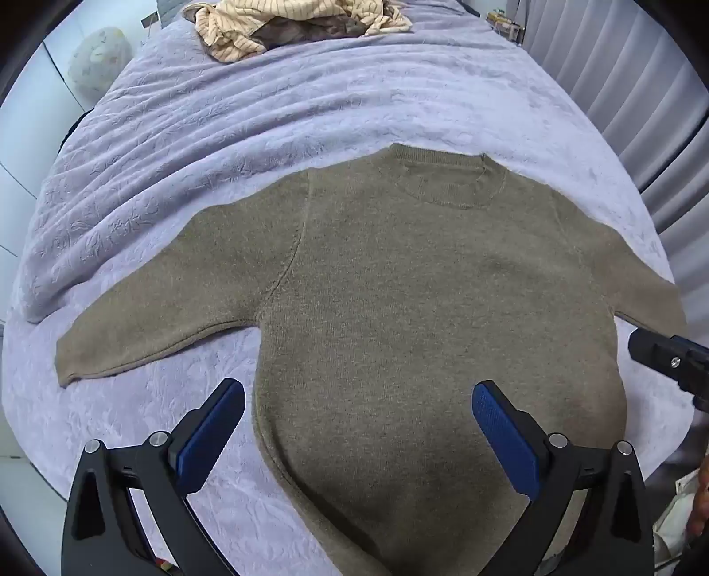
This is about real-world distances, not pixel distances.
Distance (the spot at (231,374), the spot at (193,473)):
185 mm.
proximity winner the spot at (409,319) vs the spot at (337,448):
The spot at (337,448).
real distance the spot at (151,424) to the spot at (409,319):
294 mm.
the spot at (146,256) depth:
276 mm.
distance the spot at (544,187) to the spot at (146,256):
541 mm.
